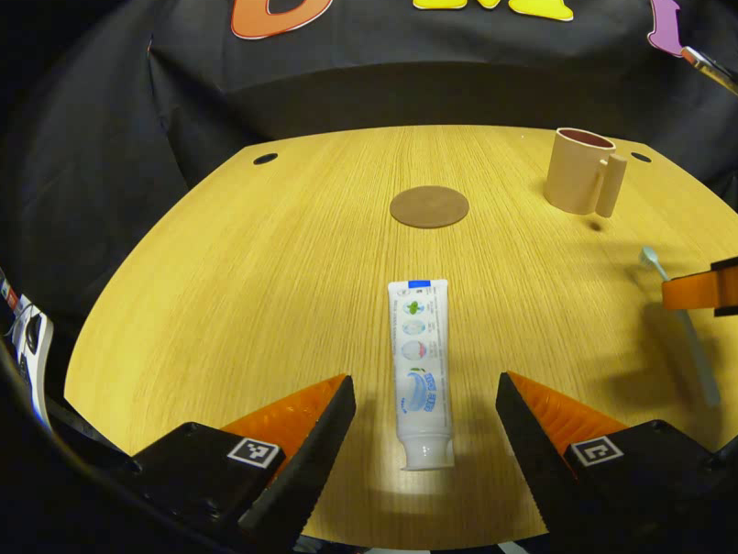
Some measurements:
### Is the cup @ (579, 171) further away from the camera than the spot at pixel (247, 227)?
no

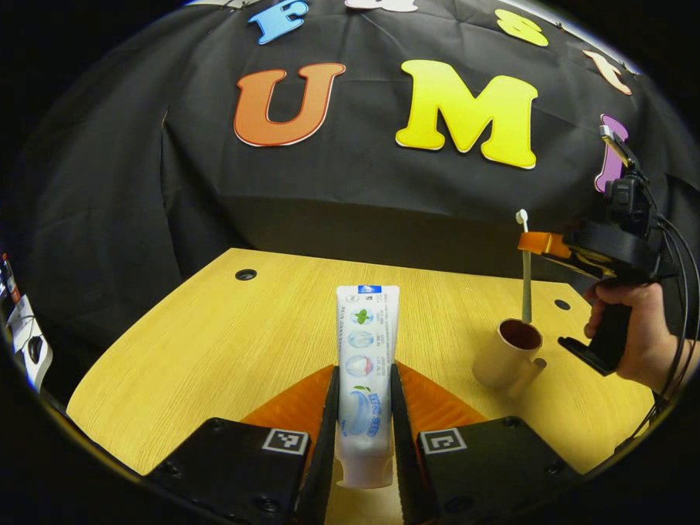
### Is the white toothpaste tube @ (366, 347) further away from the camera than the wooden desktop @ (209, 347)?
no

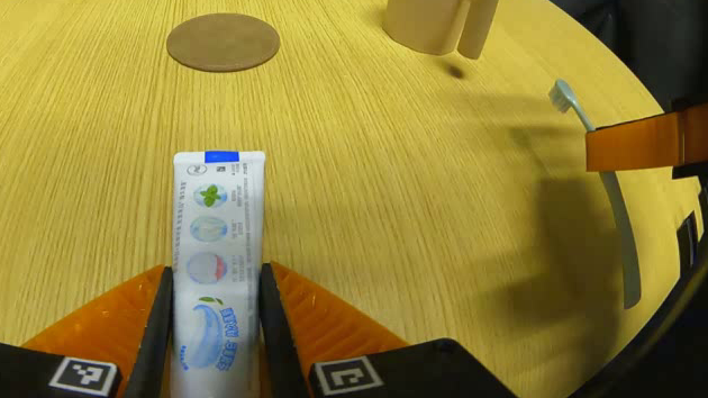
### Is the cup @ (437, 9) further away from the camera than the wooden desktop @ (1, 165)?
yes

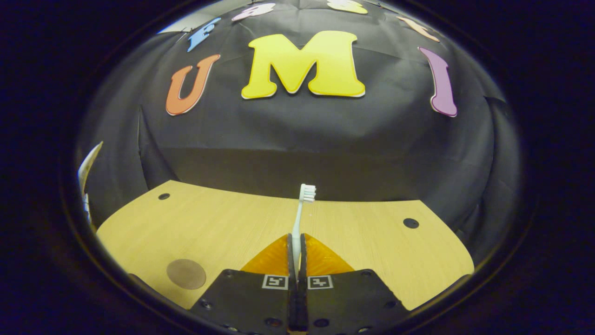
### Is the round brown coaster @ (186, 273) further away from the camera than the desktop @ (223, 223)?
no

